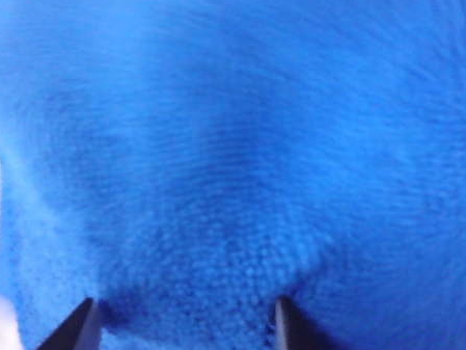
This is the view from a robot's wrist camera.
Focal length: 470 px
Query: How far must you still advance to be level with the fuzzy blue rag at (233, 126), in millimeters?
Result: 30mm
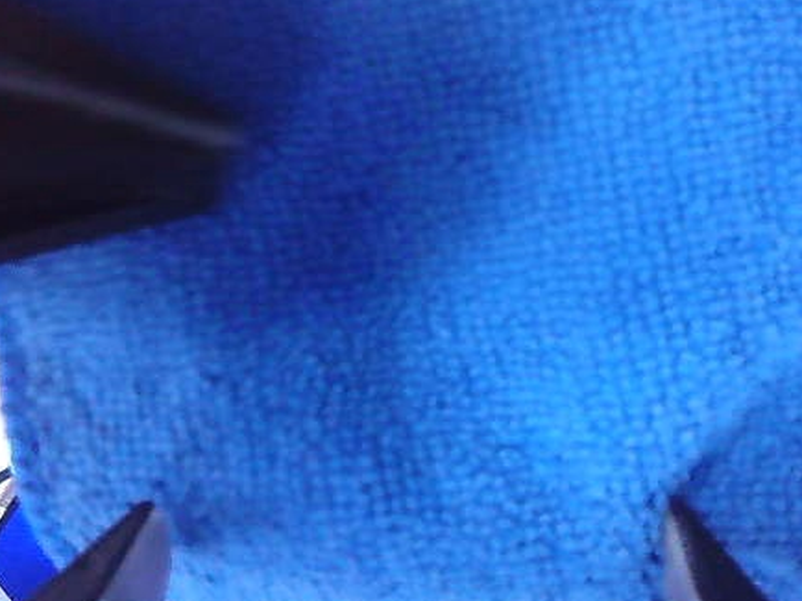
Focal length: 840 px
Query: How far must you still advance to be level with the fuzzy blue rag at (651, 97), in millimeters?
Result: 26mm
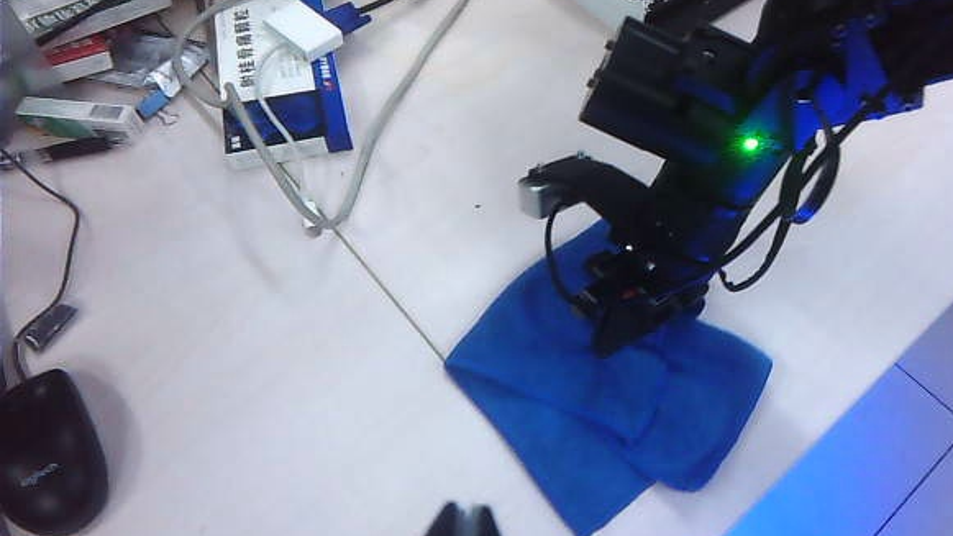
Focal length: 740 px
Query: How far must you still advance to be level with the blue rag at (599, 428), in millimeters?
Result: 296mm
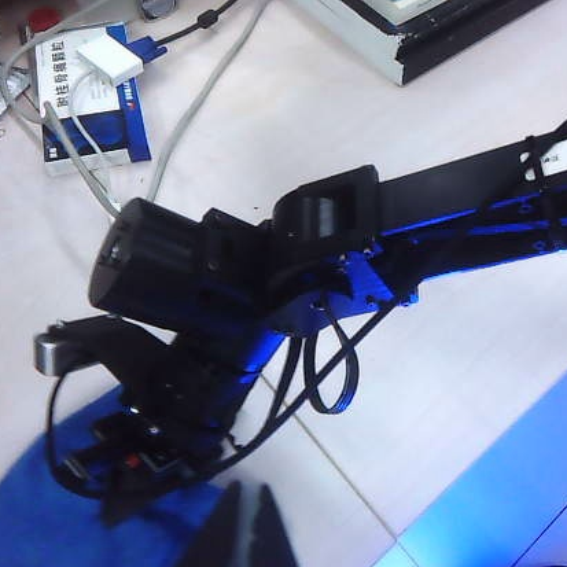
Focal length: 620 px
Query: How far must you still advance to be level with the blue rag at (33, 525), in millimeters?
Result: 218mm
